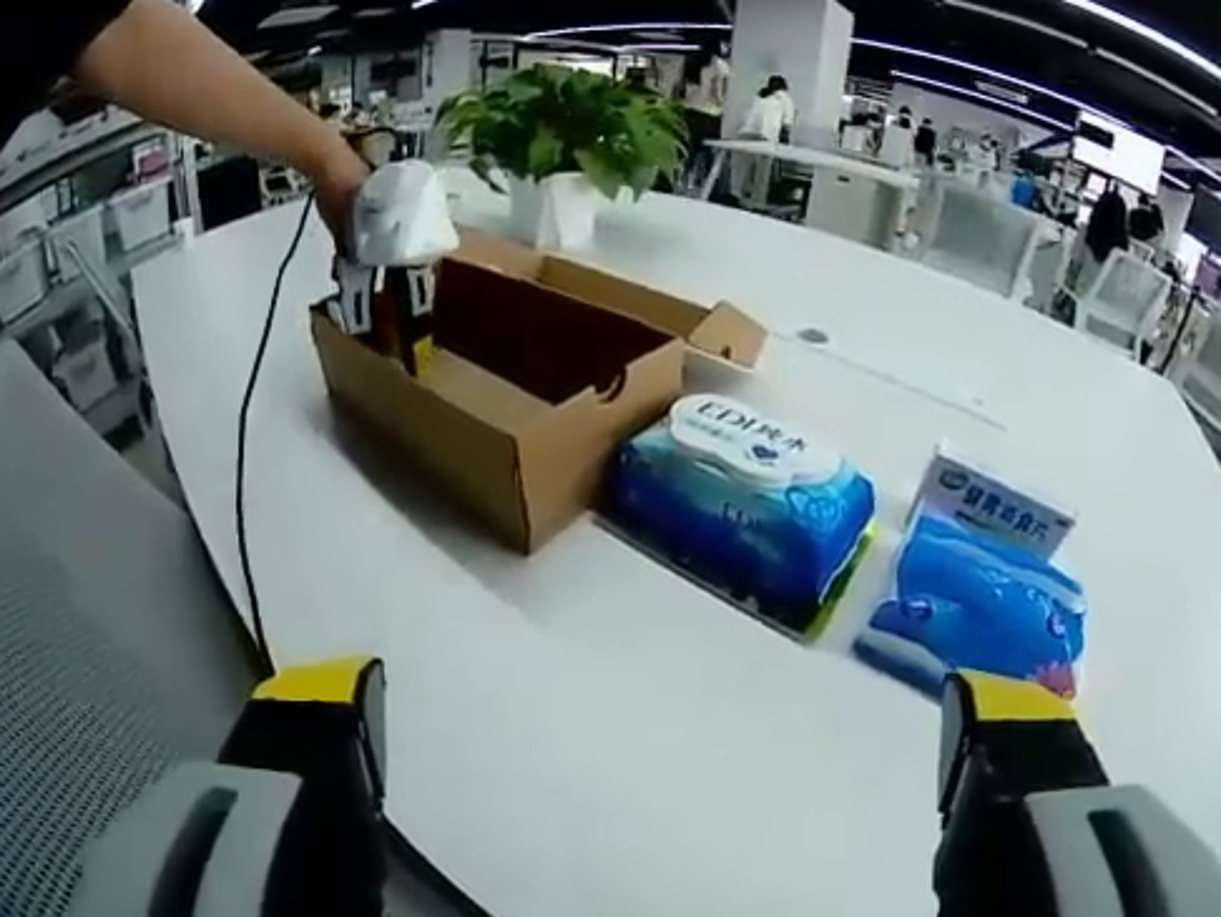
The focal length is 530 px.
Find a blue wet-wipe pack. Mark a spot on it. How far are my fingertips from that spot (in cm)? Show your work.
Where the fingertips would meet: at (706, 640), depth: about 12.8 cm
Blue wet-wipe pack: at (727, 491), depth: about 29.0 cm
Forward = object depth - fingertip depth = 29.0 - 12.8 = 16.2 cm
Right of the fingertips: about 2.4 cm
Down from the fingertips: about -1.9 cm
Distance = sqrt(forward^2 + right^2 + down^2) = sqrt(16.2^2 + 2.4^2 + (-1.9)^2) = 16.5 cm
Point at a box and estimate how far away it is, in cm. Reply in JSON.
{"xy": [543, 378], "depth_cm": 44.8}
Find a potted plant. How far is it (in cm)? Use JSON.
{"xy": [576, 139], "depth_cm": 68.3}
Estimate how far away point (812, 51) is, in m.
4.394
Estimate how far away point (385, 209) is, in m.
0.285
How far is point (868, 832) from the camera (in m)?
0.177
